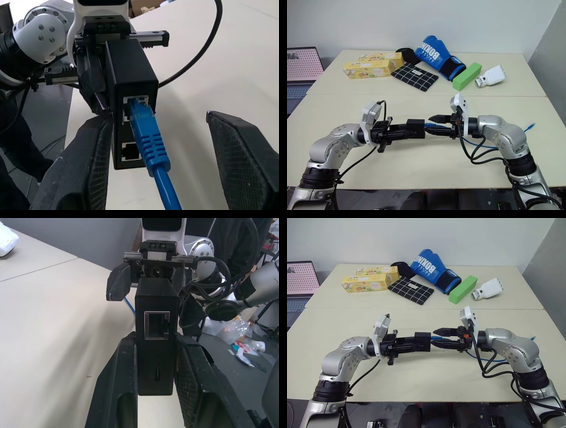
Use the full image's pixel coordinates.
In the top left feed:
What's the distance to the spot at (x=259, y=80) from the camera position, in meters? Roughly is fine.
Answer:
0.30 m
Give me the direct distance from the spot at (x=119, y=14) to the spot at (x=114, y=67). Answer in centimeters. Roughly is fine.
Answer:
7 cm
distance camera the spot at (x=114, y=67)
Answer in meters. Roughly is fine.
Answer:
0.13 m
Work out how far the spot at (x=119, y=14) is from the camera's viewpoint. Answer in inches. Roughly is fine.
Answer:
7 in
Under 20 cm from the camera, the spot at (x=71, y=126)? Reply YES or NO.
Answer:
NO
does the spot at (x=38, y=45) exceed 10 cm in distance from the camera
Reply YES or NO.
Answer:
YES
